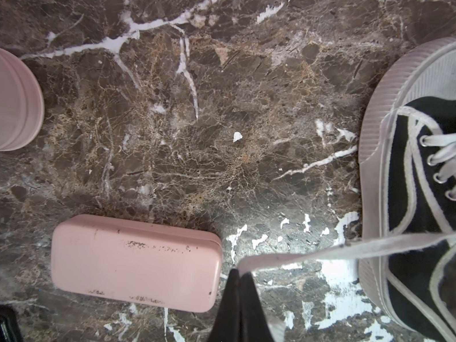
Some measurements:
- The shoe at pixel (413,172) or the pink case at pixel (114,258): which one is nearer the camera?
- The shoe.
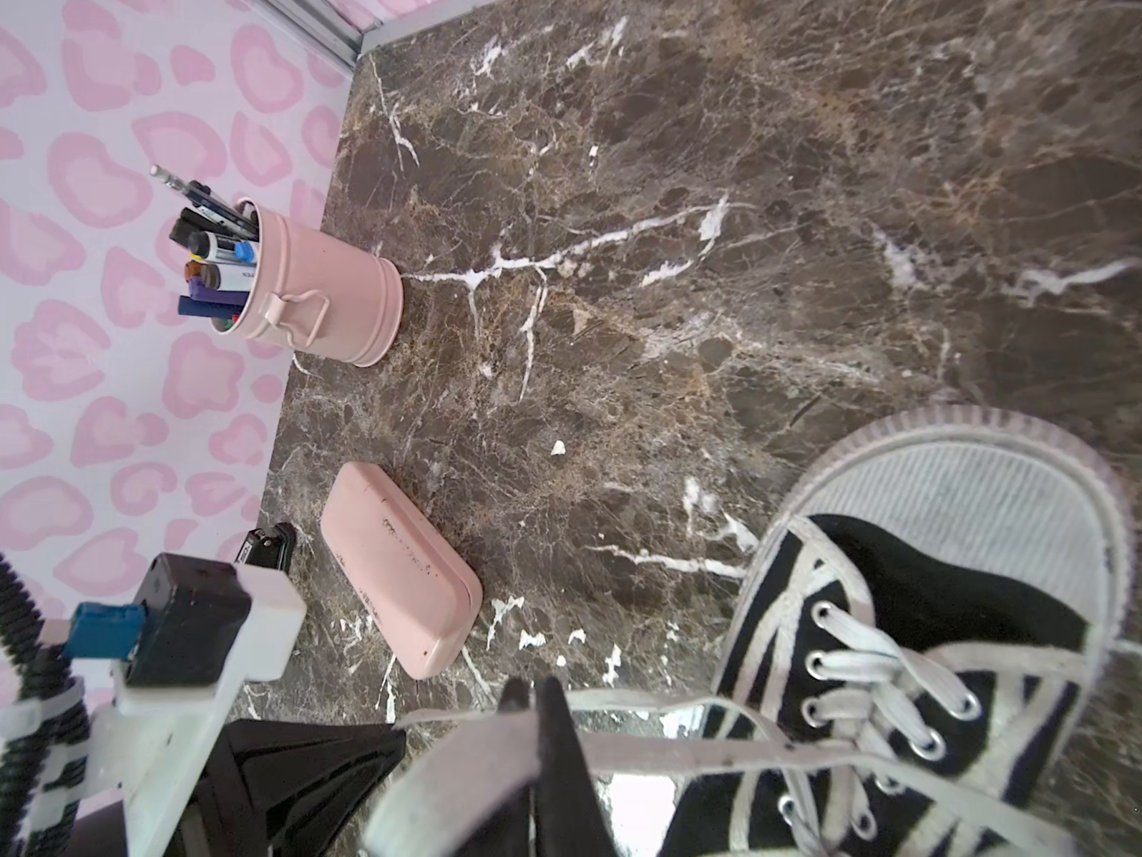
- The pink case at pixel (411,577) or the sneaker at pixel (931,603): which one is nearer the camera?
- The sneaker.
